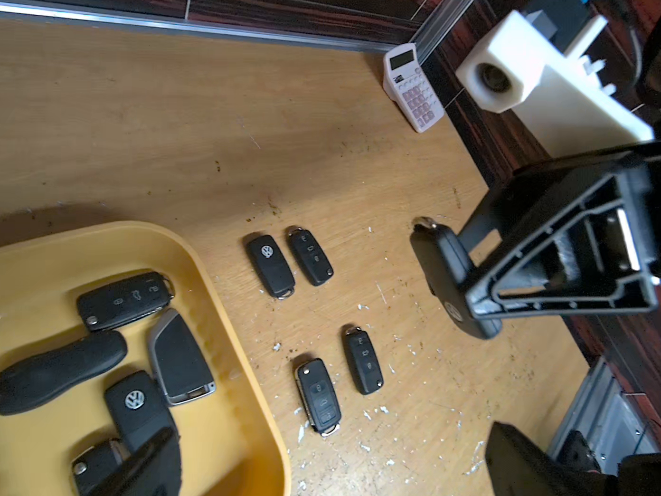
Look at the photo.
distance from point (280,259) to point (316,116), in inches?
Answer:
The distance is about 9.9 inches.
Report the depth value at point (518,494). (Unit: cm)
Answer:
Roughly 8.0 centimeters from the viewpoint.
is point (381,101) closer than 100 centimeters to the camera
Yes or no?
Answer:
yes
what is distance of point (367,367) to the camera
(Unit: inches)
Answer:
Around 14.2 inches.
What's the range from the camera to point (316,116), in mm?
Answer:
I'd say 504 millimeters.
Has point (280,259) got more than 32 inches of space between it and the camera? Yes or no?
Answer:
no
